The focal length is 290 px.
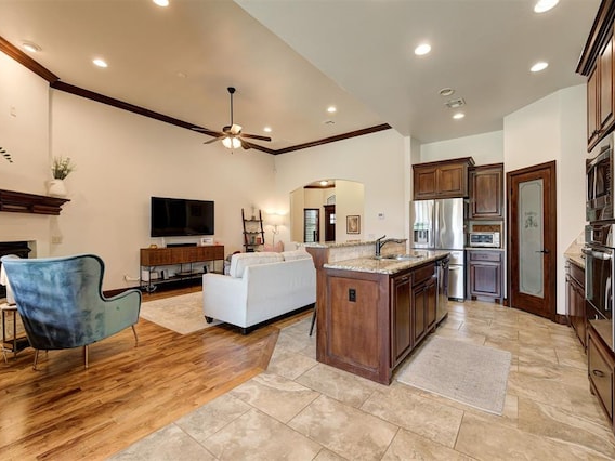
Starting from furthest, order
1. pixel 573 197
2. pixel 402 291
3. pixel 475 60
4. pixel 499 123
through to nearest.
pixel 499 123 > pixel 573 197 > pixel 475 60 > pixel 402 291

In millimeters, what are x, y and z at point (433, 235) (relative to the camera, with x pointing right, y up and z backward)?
(2351, -91, -5213)

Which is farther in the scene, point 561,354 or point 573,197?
point 573,197

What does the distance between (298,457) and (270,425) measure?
325 mm

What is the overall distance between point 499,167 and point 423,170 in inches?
49.4

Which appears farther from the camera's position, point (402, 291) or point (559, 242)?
point (559, 242)

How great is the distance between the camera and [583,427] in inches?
69.4

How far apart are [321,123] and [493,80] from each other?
3.50m

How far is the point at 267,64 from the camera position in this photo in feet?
13.2

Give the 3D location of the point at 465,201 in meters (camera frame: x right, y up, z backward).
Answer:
(2.85, 0.52, -5.05)

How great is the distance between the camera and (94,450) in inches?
67.3

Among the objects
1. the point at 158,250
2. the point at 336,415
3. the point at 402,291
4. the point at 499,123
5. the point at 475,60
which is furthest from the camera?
the point at 158,250

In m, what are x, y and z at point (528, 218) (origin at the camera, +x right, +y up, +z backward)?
(3.35, 0.19, -4.18)

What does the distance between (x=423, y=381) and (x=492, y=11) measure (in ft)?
10.4

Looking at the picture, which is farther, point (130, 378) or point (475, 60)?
point (475, 60)

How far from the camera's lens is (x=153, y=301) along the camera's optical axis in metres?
5.16

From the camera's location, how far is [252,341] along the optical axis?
330cm

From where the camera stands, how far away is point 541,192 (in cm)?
399

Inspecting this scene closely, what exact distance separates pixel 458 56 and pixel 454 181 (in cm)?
258

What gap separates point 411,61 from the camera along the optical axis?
305 cm

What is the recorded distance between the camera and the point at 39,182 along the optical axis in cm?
442

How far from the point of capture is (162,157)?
6.22 m

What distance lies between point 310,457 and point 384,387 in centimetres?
92
